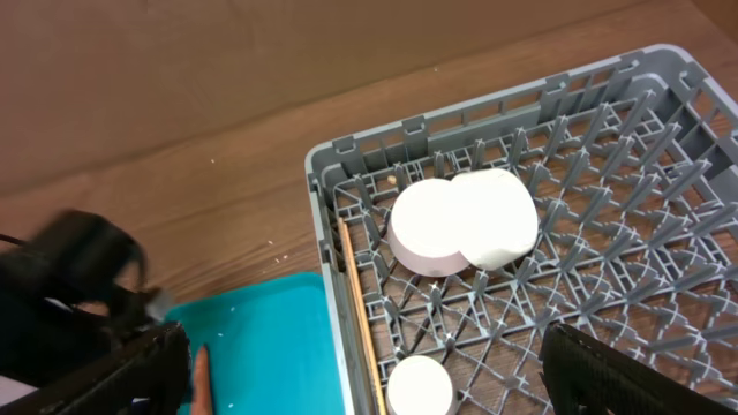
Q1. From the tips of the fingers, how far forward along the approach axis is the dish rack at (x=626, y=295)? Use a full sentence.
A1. The approach depth from the fingertips to the dish rack at (x=626, y=295) is about 26.3cm.

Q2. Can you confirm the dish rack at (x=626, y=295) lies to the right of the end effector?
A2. yes

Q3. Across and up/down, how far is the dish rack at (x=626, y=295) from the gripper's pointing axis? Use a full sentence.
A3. To line the gripper up with the dish rack at (x=626, y=295) in its own frame, it should move 28.8cm right and 19.0cm down.

